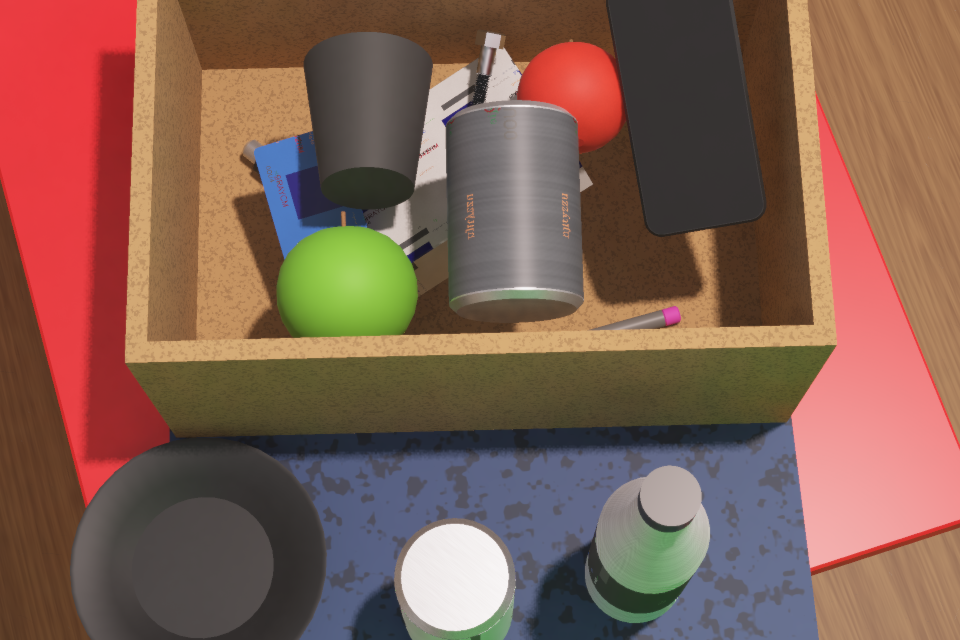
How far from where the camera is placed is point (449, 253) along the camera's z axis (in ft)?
3.27

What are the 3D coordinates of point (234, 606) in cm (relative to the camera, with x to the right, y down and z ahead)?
(-14.8, 17.3, 109.9)

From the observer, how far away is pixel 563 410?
109.4 centimetres

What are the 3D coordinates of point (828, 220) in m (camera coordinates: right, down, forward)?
(0.225, -0.064, 1.176)

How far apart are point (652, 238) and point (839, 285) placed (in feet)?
0.40

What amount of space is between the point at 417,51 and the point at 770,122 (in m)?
0.22

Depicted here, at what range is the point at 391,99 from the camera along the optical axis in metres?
1.04

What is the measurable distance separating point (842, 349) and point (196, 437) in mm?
407

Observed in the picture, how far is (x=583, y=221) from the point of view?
117.3 cm

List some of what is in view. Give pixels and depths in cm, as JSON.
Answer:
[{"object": "plate", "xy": [199, 548], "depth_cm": 111.0}, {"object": "cup", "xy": [367, 116], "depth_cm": 103.2}]

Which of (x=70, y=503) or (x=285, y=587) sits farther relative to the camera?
(x=70, y=503)

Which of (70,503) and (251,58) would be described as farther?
(70,503)

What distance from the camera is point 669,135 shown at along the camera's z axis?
3.408 feet

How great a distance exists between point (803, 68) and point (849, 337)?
0.21 metres

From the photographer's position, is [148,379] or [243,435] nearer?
[148,379]

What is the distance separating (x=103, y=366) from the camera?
1.15 metres

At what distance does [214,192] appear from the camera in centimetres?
118.0

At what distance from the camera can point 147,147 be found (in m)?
1.01
